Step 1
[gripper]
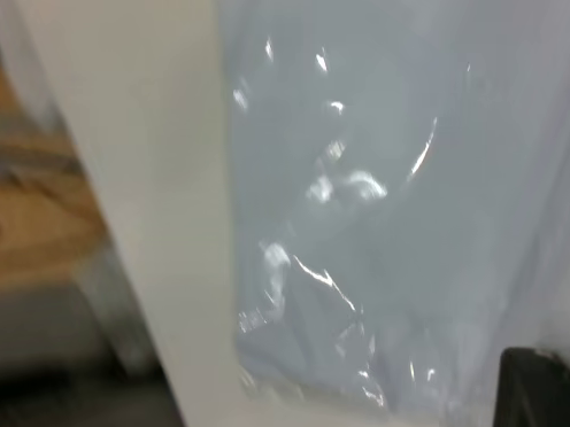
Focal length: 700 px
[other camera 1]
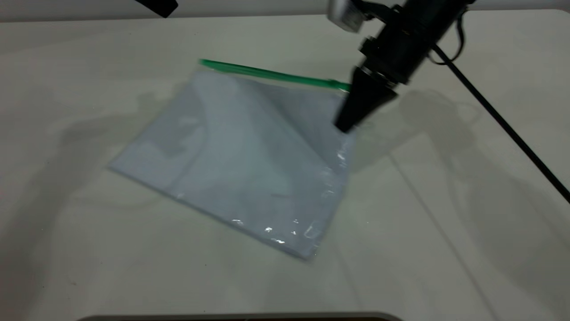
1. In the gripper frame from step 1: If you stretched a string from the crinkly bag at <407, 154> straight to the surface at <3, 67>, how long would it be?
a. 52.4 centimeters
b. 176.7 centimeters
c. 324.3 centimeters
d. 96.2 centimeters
d
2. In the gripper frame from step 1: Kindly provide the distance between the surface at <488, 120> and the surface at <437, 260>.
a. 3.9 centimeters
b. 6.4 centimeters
a
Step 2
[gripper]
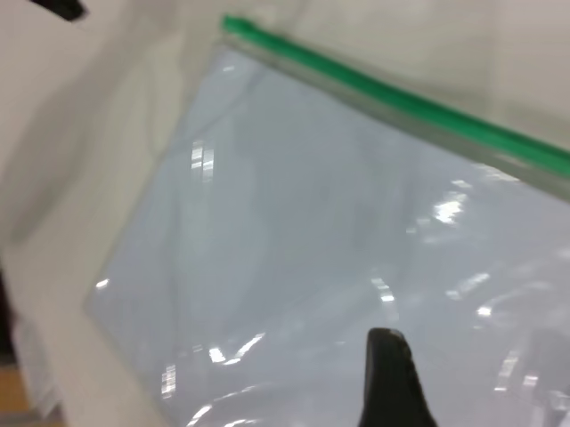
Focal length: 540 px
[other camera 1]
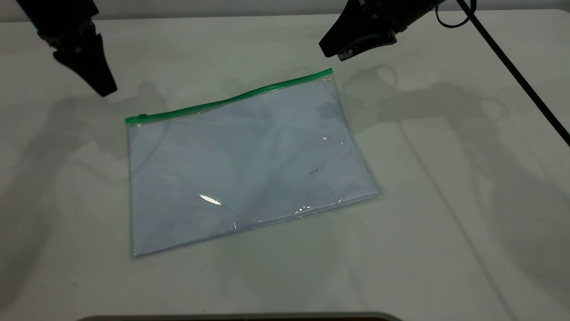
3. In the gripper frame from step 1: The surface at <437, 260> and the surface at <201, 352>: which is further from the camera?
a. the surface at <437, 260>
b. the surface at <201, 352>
b
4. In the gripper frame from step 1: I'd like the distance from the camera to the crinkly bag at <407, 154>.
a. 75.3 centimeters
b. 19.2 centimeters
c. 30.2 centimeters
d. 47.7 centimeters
b
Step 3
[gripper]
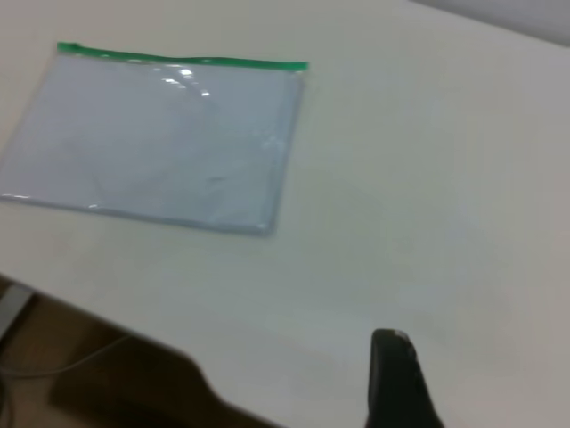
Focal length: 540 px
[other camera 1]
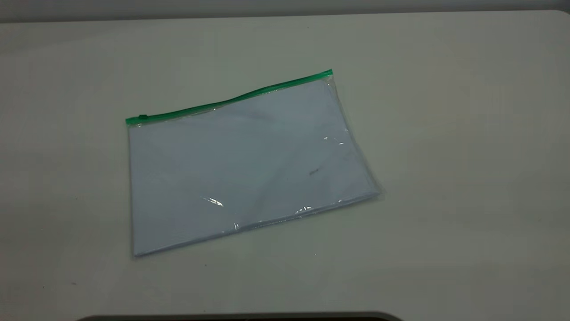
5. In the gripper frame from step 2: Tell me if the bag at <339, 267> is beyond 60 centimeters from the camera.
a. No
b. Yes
a
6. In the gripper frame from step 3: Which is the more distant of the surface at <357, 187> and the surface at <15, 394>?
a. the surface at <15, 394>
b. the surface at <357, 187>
a
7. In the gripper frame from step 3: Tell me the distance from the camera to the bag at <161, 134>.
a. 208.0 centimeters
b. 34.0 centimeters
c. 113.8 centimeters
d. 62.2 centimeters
d
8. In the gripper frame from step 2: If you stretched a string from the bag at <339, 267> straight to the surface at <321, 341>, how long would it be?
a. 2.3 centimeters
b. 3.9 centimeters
b
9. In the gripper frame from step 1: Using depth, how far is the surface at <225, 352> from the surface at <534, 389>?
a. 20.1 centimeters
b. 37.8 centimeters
a
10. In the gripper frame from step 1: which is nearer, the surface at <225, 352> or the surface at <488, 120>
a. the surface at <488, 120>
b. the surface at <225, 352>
a
